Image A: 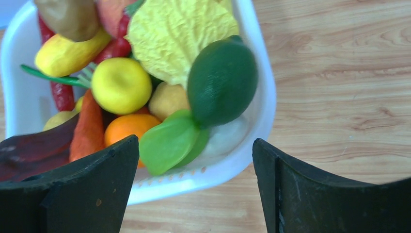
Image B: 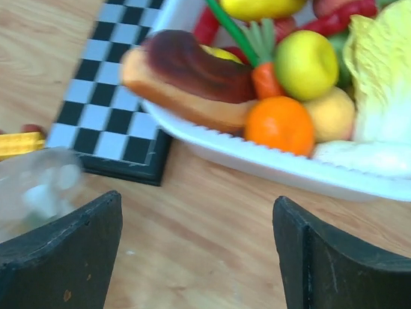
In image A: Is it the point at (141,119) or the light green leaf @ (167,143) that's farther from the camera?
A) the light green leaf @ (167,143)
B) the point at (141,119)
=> B)
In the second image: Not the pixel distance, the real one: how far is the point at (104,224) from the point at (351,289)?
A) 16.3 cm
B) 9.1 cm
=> B)
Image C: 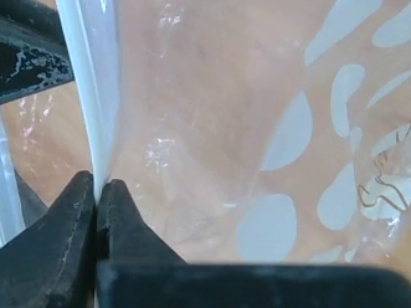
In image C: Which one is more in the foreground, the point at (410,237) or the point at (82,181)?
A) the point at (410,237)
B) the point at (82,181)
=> B)
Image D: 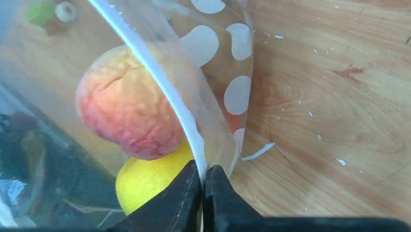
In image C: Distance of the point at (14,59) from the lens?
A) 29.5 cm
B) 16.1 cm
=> B)
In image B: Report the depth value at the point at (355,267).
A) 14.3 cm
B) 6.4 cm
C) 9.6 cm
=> B)
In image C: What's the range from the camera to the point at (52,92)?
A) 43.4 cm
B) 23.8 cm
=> A)
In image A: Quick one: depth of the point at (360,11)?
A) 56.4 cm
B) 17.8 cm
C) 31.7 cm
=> C)
